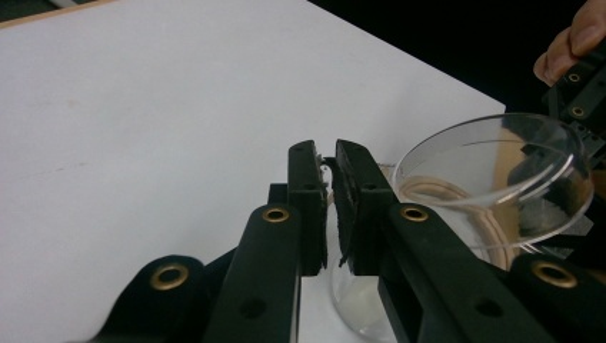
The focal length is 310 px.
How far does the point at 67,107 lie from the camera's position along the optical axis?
10.37 inches

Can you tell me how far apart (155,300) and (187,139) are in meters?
0.243

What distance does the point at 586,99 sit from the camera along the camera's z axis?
0.162 m

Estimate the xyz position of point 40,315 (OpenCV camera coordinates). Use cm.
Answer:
(-14.6, 8.0, 17.1)

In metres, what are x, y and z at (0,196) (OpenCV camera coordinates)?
(-0.200, 0.016, 0.204)

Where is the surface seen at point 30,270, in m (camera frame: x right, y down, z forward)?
(-0.162, 0.059, 0.183)

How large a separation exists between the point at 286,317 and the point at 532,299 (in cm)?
4.5

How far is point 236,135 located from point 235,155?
2.6 centimetres

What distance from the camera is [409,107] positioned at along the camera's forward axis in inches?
16.54

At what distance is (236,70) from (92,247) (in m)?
0.243

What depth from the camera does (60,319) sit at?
0.173 m

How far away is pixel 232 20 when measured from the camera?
17.17 inches

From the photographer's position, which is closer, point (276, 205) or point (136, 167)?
point (276, 205)

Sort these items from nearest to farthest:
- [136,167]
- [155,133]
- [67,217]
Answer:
1. [67,217]
2. [136,167]
3. [155,133]

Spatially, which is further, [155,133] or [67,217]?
[155,133]

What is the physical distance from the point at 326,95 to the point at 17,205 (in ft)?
1.008

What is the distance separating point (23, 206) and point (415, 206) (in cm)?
24.8

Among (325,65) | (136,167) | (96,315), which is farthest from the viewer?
(325,65)

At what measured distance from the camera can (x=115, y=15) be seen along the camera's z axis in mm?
366

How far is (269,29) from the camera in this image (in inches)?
17.74

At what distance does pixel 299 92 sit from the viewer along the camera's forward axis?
37.4 cm

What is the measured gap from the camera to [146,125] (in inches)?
10.88

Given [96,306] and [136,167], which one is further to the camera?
[136,167]
